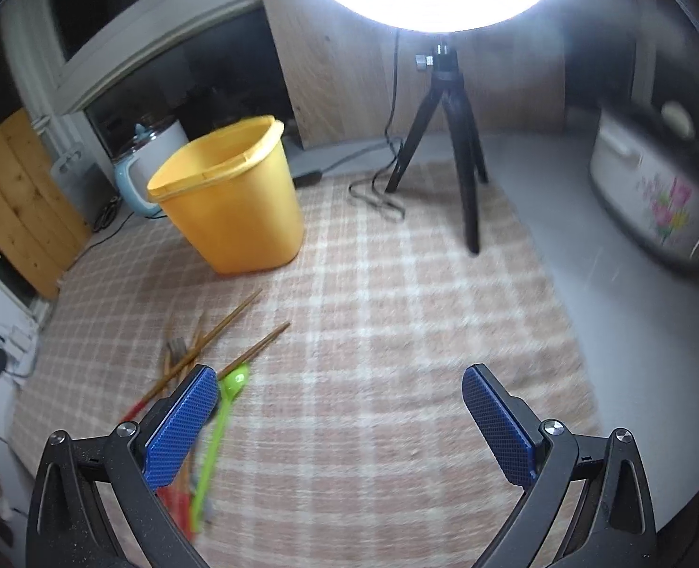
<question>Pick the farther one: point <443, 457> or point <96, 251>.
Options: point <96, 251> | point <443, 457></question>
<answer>point <96, 251></answer>
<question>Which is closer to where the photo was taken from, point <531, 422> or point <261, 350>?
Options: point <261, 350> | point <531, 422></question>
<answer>point <531, 422></answer>
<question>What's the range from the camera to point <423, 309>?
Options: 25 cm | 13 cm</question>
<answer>25 cm</answer>
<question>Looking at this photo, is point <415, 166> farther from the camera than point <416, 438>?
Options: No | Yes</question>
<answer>Yes</answer>
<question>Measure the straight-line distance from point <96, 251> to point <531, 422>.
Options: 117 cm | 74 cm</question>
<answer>74 cm</answer>
